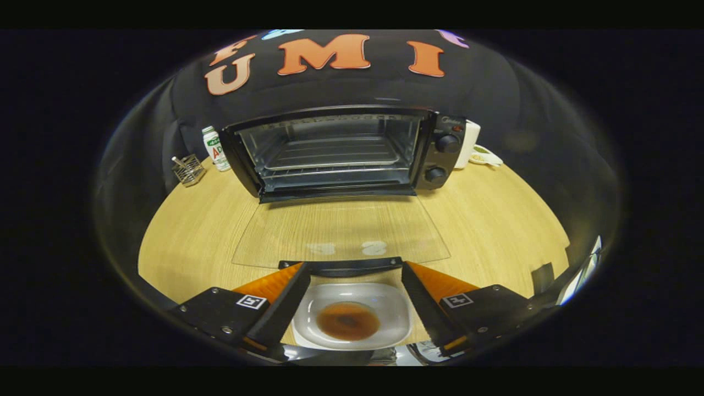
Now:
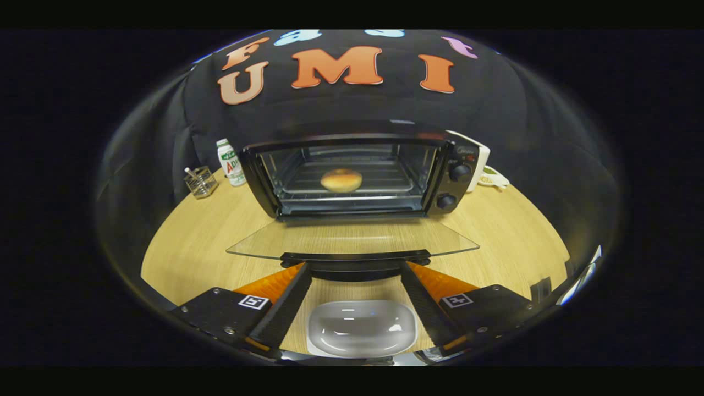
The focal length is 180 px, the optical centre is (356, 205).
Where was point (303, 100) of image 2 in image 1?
[289, 86]
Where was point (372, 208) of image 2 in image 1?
[357, 183]
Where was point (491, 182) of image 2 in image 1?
[483, 161]
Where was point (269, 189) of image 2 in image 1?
[250, 167]
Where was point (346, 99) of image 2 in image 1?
[333, 83]
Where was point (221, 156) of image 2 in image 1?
[207, 142]
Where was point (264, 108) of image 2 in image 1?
[250, 96]
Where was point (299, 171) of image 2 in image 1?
[283, 150]
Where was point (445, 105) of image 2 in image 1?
[434, 88]
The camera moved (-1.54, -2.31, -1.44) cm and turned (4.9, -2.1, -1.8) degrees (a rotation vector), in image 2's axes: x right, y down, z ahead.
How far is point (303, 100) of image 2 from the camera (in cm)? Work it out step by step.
Same point in image 1: (289, 86)
Lens distortion: too large to triangulate
Depth by eye ≈ 64.1 cm
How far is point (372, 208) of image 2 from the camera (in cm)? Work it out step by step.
Same point in image 1: (357, 183)
Lens distortion: small
Without the rotation = (357, 183) rotated by (-4.9, 2.1, 1.8) degrees = (364, 199)
Shift in y = 199 - 208 = -9 px, too small to triangulate
Depth by eye ≈ 33.2 cm
